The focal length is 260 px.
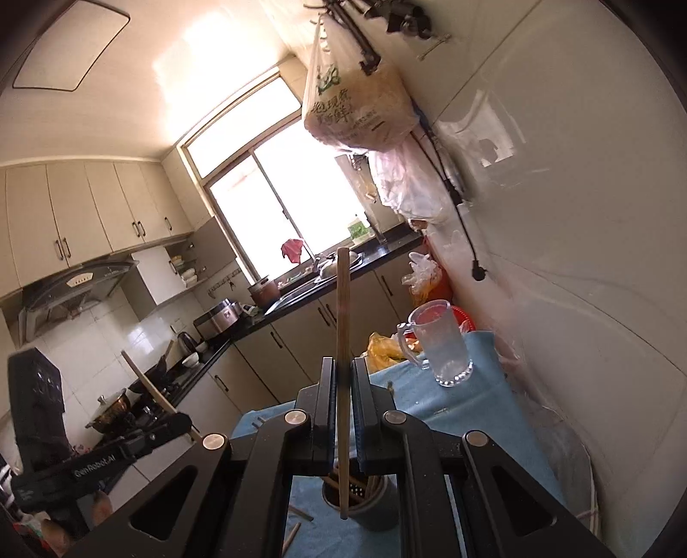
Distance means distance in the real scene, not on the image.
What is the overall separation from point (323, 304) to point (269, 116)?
5.440 feet

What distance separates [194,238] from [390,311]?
5.883ft

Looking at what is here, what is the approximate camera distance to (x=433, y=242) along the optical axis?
115.2cm

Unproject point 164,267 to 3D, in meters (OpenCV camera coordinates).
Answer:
(-1.320, -0.226, 1.681)

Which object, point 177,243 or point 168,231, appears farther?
point 177,243

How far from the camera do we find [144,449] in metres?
0.119

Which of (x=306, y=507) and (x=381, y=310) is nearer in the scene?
(x=306, y=507)

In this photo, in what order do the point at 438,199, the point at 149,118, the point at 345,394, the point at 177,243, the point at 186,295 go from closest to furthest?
the point at 345,394 → the point at 438,199 → the point at 149,118 → the point at 177,243 → the point at 186,295

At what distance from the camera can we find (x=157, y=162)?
182.0cm

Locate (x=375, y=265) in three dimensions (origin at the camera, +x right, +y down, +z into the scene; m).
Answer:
(0.208, -0.177, 1.449)

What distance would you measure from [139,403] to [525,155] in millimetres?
1840

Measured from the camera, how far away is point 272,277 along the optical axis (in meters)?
2.220

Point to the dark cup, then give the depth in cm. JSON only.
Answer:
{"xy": [369, 509], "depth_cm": 22.3}

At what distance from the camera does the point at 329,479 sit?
26.7cm

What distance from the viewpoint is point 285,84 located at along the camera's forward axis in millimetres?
1669

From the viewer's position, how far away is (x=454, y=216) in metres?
0.623

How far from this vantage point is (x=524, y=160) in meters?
0.224

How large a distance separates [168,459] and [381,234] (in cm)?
189.8
